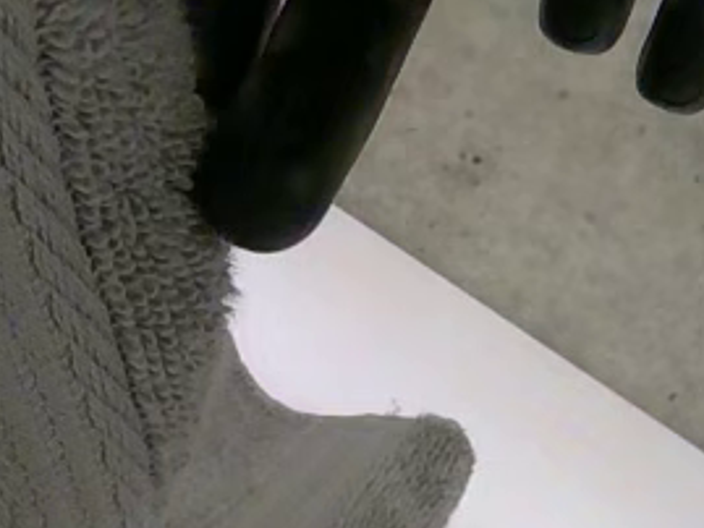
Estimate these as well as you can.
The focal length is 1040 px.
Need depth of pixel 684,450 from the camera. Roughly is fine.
649 mm
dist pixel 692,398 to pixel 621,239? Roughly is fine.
111 mm
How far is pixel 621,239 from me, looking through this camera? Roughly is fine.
665 mm
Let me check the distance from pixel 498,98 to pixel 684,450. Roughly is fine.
251 mm
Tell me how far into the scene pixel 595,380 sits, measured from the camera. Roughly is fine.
681 mm
